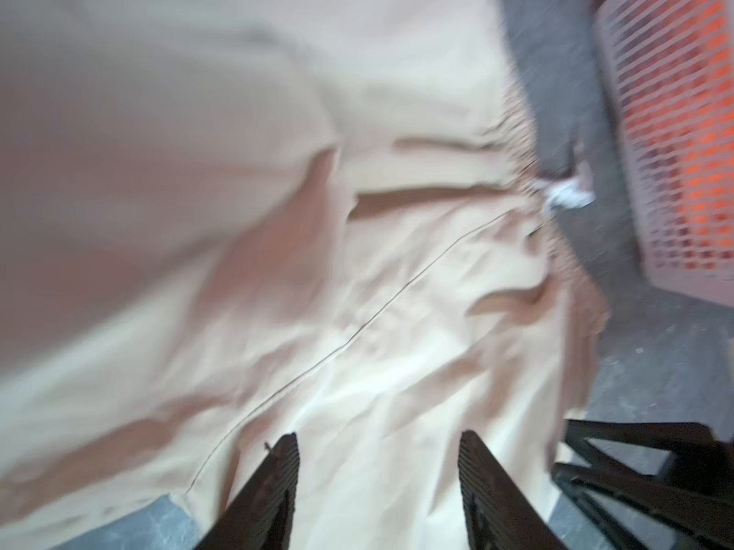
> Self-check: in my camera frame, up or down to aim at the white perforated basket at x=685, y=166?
Up
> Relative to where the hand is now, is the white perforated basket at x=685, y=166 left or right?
Right
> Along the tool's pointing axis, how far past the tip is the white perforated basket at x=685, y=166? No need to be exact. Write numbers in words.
Nine inches
